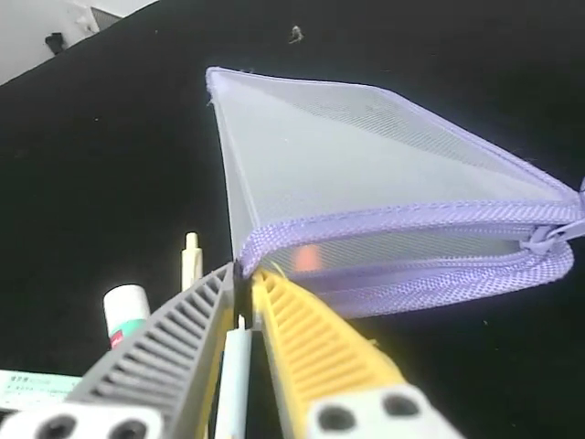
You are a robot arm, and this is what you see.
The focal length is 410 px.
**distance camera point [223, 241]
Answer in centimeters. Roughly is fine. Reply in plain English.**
The depth of point [223, 241] is 26 cm.

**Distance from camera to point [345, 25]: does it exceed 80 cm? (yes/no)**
No.

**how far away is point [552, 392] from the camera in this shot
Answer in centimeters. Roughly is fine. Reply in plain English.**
Along the camera's viewing axis, point [552, 392] is 18 cm out.

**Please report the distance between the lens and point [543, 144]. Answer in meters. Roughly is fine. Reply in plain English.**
From the viewpoint of this photo, point [543, 144] is 0.28 m away.

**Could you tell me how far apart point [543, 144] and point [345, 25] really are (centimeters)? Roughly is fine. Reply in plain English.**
From point [543, 144] to point [345, 25] it is 23 cm.

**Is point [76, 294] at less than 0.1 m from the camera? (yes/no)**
No.

